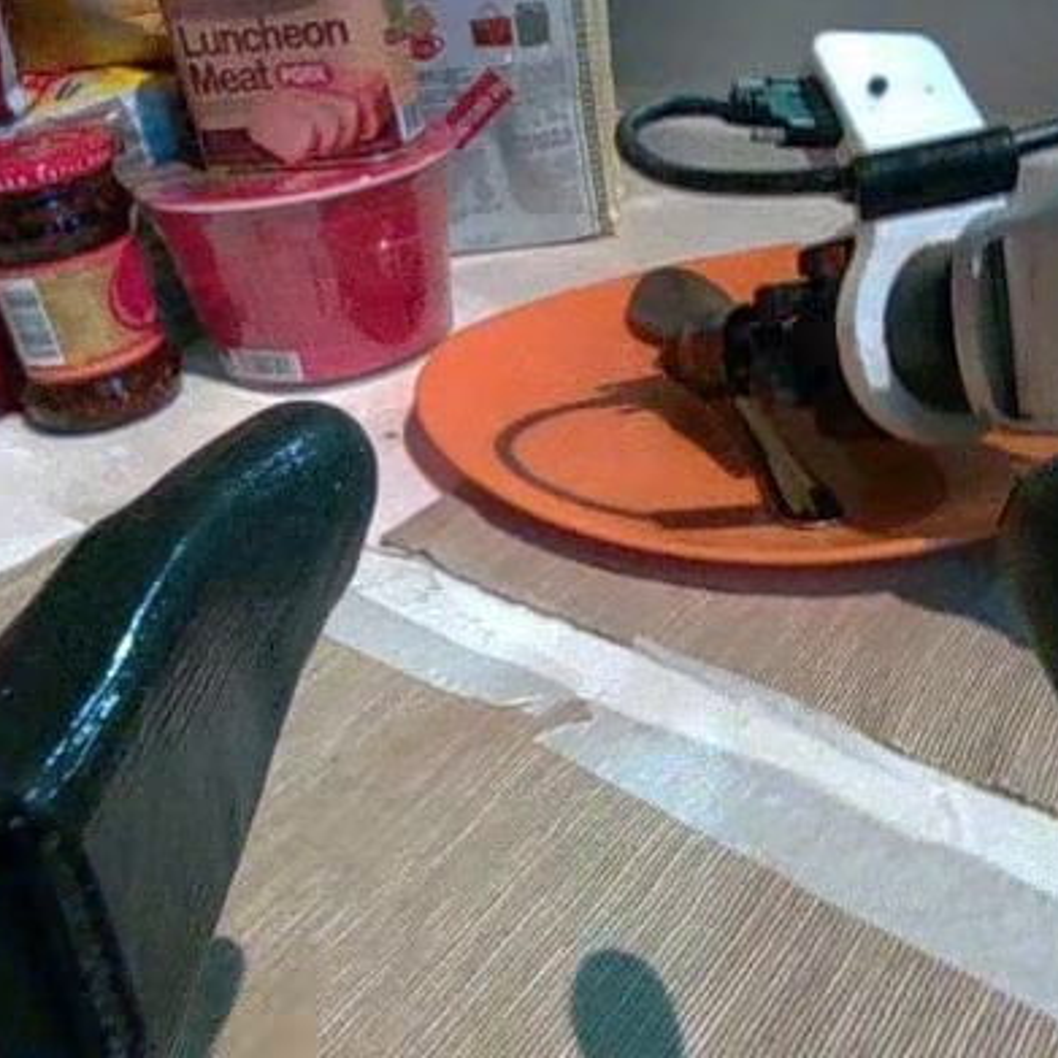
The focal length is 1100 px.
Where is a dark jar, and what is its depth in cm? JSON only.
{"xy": [44, 207], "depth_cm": 37.7}
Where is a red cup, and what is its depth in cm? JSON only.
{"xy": [315, 271], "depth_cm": 40.2}
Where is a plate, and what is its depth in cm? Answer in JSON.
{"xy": [542, 401], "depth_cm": 37.8}
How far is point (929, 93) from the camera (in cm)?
28.6
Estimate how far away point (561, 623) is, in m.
0.286
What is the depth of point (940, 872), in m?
0.210
